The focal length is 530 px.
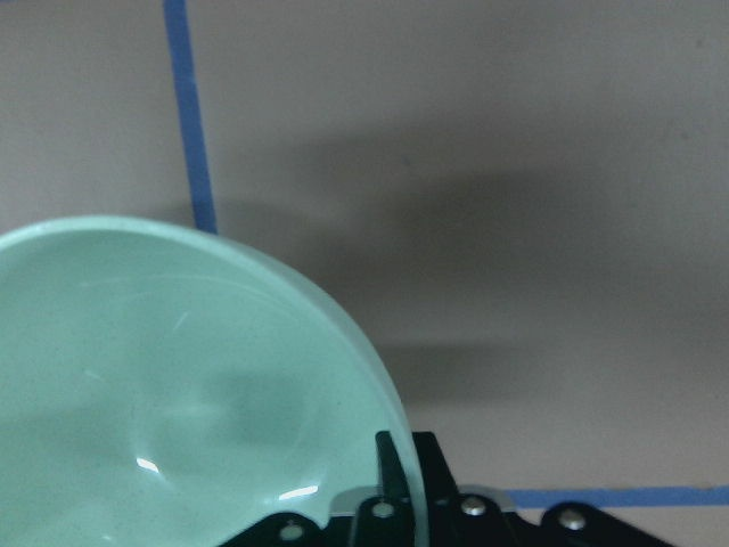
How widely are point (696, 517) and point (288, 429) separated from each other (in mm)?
199

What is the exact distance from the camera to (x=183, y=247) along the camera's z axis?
17.0cm

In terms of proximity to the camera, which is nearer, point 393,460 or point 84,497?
point 393,460

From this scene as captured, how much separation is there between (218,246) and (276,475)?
8.9 centimetres

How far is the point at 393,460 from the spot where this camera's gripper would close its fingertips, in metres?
0.024

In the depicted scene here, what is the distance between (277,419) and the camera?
0.189m

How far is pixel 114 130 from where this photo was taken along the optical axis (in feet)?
0.763

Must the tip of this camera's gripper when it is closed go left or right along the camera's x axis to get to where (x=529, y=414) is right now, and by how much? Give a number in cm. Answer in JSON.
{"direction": "right", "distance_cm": 6.2}

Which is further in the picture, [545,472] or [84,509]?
[545,472]

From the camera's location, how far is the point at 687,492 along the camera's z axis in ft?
0.800

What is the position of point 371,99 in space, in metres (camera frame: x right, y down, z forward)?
(0.002, -0.074, 0.221)

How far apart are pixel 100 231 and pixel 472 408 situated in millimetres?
173

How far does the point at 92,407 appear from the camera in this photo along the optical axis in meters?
0.186

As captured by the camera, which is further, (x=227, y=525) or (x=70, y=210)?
(x=70, y=210)

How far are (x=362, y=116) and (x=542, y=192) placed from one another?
0.083 m

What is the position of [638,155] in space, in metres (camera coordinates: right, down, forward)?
(0.112, -0.050, 0.218)

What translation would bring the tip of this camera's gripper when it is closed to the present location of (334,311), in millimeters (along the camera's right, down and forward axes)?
(-23, -46, 8)

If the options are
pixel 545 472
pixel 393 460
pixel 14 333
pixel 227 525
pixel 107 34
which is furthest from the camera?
pixel 545 472

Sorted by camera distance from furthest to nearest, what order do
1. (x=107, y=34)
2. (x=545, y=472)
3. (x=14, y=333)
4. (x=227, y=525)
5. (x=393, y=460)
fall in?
(x=545, y=472), (x=107, y=34), (x=227, y=525), (x=14, y=333), (x=393, y=460)

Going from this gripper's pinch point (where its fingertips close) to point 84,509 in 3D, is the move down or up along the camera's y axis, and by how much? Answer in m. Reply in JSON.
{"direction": "down", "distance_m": 0.025}

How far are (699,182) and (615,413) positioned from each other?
0.350 feet

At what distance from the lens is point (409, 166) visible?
0.225 m

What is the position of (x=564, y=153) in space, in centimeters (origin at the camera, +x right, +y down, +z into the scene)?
(8.2, -5.1, 22.0)

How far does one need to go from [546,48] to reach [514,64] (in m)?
0.014

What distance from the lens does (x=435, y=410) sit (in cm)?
24.8

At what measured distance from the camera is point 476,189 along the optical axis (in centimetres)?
22.5

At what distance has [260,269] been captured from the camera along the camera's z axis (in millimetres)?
159
